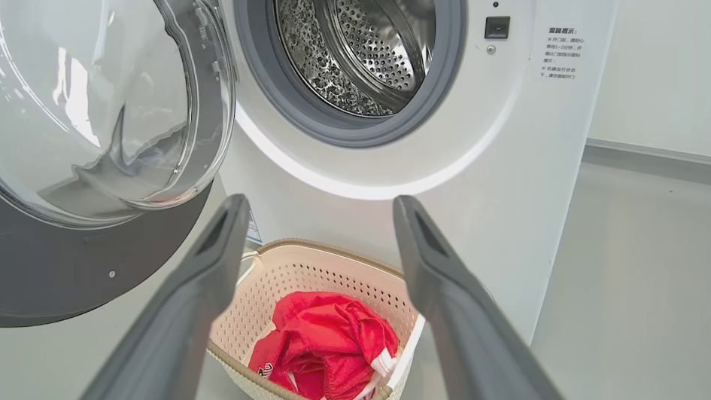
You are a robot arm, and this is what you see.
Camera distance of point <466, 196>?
about 47.4 cm
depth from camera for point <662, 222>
about 82.1 cm
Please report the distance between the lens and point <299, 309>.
about 53.6 cm
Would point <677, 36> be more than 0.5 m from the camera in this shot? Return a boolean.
true
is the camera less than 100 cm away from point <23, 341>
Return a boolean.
true
